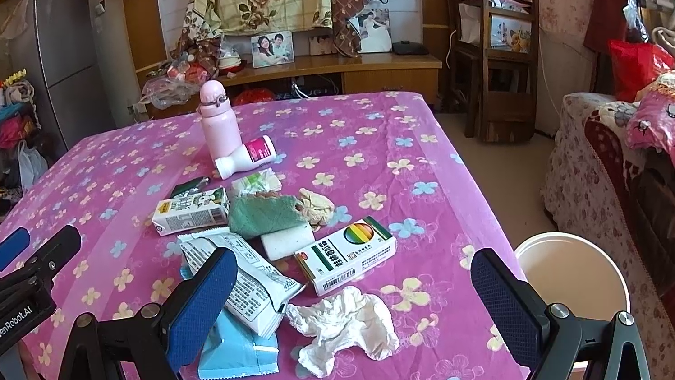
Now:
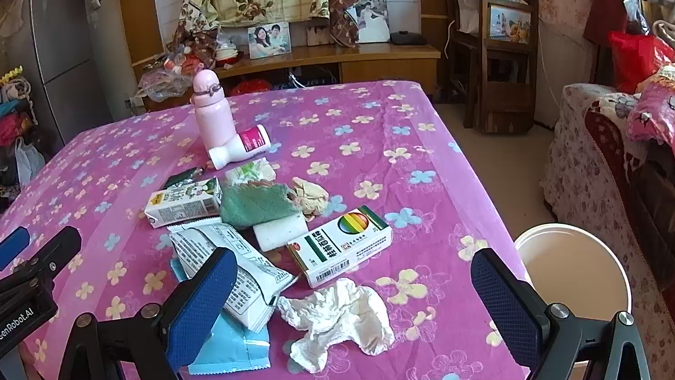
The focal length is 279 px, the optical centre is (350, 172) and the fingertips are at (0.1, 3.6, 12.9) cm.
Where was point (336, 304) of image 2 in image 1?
[343, 311]
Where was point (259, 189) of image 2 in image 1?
[268, 200]
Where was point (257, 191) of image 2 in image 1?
[266, 202]
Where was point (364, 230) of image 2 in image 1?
[369, 240]
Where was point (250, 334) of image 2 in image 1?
[260, 340]
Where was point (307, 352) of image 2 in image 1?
[315, 358]
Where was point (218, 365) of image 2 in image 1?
[227, 370]
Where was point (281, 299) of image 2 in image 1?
[289, 307]
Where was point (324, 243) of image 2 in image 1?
[331, 253]
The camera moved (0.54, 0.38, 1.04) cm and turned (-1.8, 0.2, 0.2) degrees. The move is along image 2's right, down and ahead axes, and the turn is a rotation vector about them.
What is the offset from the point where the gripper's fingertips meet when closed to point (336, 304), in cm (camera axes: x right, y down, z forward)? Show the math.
In image 1: (343, 311)
Lens distortion: small
Corrected for the turn = (343, 311) rotated by (1.8, -0.2, -0.2) degrees = (343, 300)
Shift in x = 343 − 336 = 7 px, too small to triangulate
Depth ≈ 22.1 cm
Right of the camera ≈ -1.2 cm
Down from the camera ≈ 11.4 cm
From the fingertips = (right, down, depth) − fingertips = (-1.2, 11.4, 22.1) − (0.1, 3.6, 12.9) = (-1.3, 7.8, 9.2) cm
If I closed now, would that point be between the fingertips? no
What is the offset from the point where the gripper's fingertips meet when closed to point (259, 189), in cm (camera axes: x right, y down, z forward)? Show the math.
In image 1: (268, 200)
Lens distortion: small
Corrected for the turn = (268, 200) rotated by (1.8, -0.2, -0.2) degrees = (267, 191)
Shift in x = 267 − 259 = 8 px, too small to triangulate
Depth ≈ 28.1 cm
Right of the camera ≈ -9.4 cm
Down from the camera ≈ 1.8 cm
From the fingertips = (right, down, depth) − fingertips = (-9.4, 1.8, 28.1) − (0.1, 3.6, 12.9) = (-9.5, -1.8, 15.2) cm
If I closed now, would that point be between the fingertips? no
